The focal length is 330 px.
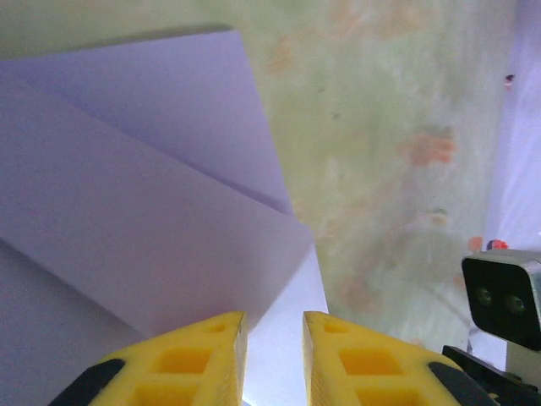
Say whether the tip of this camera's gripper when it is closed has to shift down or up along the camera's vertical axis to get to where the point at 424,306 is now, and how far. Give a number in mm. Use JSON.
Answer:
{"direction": "down", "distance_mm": 68}

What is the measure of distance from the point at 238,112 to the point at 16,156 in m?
0.06

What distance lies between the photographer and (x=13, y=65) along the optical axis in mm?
60

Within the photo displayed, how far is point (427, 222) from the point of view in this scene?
281 millimetres

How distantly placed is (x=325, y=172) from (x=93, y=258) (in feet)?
0.33

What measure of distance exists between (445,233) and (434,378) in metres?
0.32

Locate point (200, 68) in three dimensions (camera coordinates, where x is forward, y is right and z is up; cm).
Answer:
(9.1, -1.9, 3.7)

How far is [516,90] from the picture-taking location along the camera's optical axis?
567mm

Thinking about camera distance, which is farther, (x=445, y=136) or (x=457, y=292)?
(x=457, y=292)

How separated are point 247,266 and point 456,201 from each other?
12.94 inches

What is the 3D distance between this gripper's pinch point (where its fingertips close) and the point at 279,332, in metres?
0.02

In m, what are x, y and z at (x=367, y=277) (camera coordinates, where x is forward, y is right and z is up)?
(0.197, 0.058, -0.045)

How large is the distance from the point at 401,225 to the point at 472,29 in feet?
0.75

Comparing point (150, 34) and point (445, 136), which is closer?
point (150, 34)

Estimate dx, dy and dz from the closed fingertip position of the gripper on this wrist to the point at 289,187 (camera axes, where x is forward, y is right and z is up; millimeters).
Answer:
(33, 6, 36)

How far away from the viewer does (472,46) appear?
330 millimetres

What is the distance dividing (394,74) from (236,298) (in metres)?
0.16

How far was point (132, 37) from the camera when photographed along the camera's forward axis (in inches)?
2.99

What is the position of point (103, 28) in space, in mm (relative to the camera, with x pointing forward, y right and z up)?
(71, -36, 38)

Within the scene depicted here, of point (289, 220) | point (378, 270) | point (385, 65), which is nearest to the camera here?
point (289, 220)

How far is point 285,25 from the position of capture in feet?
0.38

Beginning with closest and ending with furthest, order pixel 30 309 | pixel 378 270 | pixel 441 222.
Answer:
pixel 30 309
pixel 378 270
pixel 441 222

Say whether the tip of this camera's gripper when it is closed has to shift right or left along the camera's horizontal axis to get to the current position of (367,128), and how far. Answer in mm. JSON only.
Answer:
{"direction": "right", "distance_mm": 50}

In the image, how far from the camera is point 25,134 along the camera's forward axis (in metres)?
0.06

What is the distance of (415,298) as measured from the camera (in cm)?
28.2

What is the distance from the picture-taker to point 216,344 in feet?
0.23

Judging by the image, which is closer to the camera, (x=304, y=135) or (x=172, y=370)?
(x=172, y=370)
